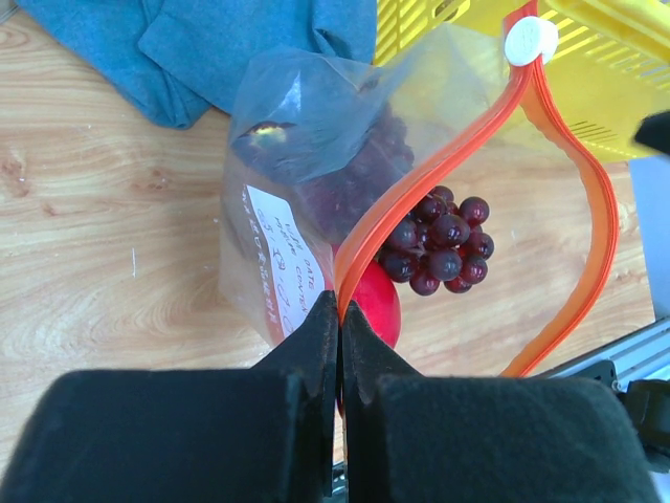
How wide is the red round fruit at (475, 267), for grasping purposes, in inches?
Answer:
0.7
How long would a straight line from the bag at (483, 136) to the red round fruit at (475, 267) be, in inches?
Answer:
4.7
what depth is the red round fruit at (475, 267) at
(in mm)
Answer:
236
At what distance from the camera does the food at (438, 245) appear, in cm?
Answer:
23.1
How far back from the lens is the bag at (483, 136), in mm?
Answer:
129
